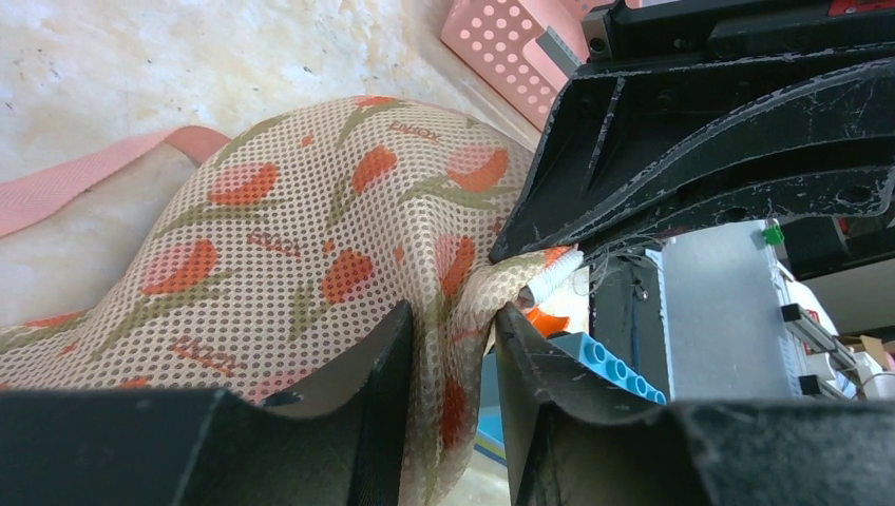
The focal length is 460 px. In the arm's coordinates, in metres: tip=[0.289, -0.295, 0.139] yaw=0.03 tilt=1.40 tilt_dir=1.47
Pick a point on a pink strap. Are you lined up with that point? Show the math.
Pink strap: pixel (35, 195)
Going straight down, the gripper lands at: (455, 312)
Offset right in the image ≈ -0.132 m
Offset up in the image ≈ 0.057 m
Image right, in the arm's axes = (cos(yaw), sin(yaw)) = (cos(0.03), sin(0.03)) = (1.000, 0.030)
Image up, in the arm's axes = (-sin(yaw), cos(yaw)) = (-0.030, 1.000)
Move = offset right · image right + offset up · image up = -0.132 · (1.000, 0.030) + 0.057 · (-0.030, 1.000) = (-0.134, 0.053) m
Target = tip + move = (0.289, -0.295) + (-0.134, 0.053) = (0.155, -0.242) m
Length of the move = √((-0.134)² + 0.053²) = 0.144 m
Lined up (within 0.02 m)? 0.144 ≥ 0.02, so no
